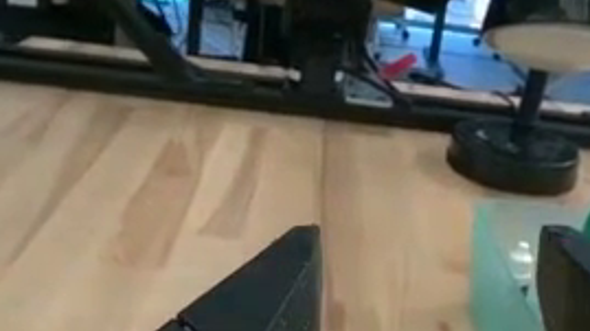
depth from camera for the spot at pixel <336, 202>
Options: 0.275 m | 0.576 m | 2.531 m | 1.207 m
0.576 m
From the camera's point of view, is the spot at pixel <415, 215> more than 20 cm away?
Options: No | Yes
Yes
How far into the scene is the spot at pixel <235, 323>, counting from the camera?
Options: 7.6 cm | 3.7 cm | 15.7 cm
7.6 cm
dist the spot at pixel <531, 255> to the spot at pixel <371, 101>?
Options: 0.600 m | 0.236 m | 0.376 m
0.376 m
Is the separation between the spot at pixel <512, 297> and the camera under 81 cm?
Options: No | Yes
Yes
